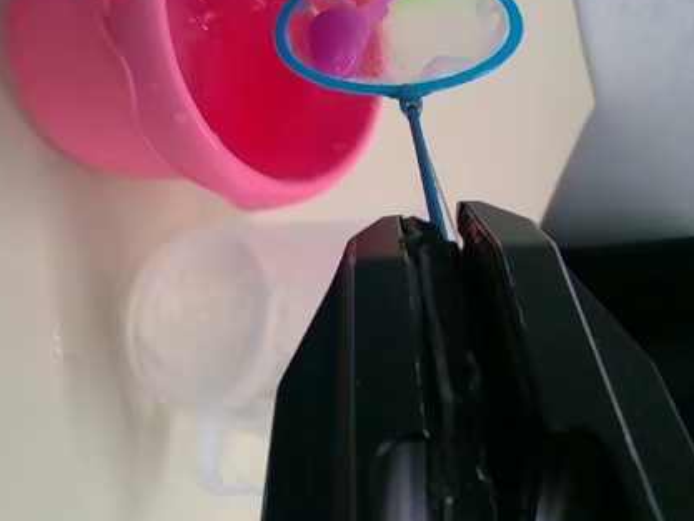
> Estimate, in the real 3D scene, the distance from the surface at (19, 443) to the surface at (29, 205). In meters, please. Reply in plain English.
Measured point to point, the surface at (19, 443) and the surface at (29, 205) are 0.084 meters apart.
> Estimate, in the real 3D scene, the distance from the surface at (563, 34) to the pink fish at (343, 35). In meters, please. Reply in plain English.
Measured point to point, the surface at (563, 34) and the pink fish at (343, 35) are 0.614 meters apart.
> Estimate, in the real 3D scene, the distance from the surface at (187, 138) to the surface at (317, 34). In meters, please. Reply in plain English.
Measured point to point, the surface at (187, 138) and the surface at (317, 34) are 0.047 meters apart.
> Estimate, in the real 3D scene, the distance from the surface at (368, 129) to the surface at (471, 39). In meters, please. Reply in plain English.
Measured point to point, the surface at (368, 129) and the surface at (471, 39) are 0.058 meters apart.
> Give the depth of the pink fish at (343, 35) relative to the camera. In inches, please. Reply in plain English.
The pink fish at (343, 35) appears at a camera distance of 7.1 inches.
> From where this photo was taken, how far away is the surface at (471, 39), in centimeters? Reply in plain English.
The camera sees the surface at (471, 39) at a depth of 18.5 centimeters.
